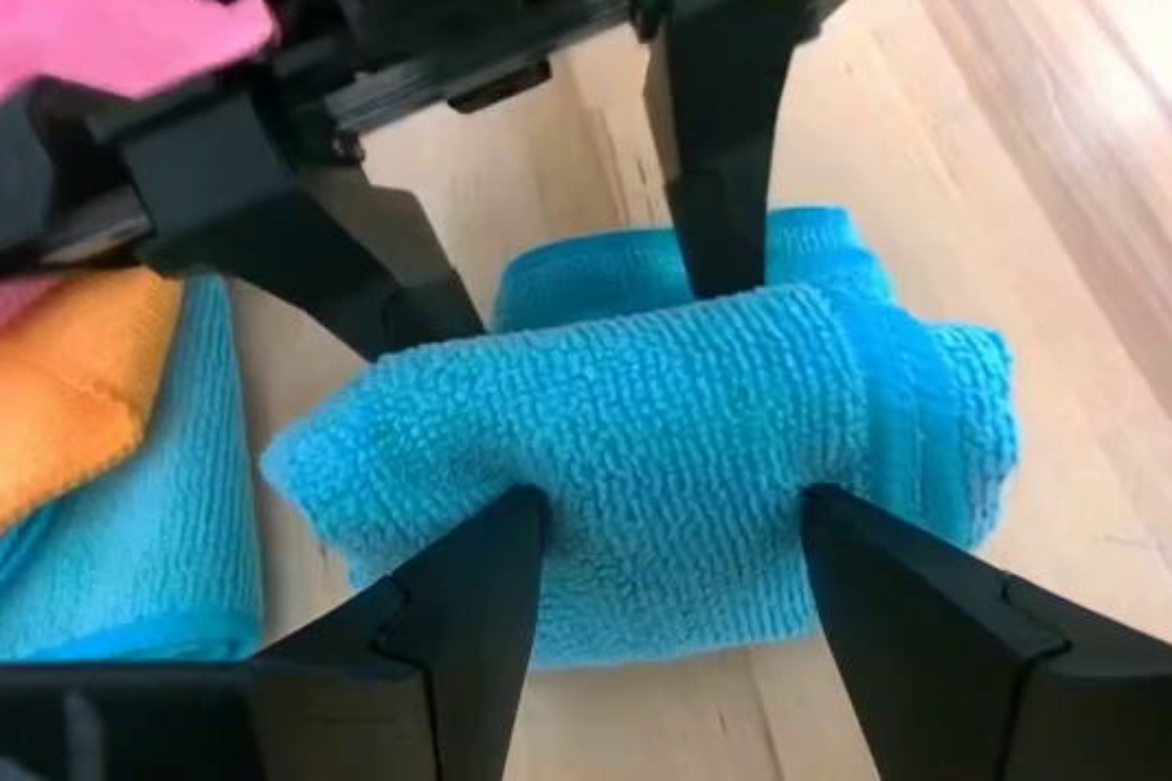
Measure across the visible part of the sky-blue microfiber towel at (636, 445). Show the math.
True span ≈ 11.0 cm
Opposite edges: (291, 499), (1013, 388)
Span in pixels = √((1013 − 291)² + (499 − 388)²) = 730 px
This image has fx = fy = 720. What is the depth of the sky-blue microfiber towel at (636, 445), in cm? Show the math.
Distance from the camera = focal length × true span / span in pixels = 720 × 11.0 / 730 = 10.8 cm
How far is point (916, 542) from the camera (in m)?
0.085
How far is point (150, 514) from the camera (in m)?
0.152
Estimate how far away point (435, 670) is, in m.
0.060
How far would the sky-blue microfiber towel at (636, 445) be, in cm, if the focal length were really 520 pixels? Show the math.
Distance from the camera = focal length × true span / span in pixels = 520 × 11.0 / 730 = 7.8 cm
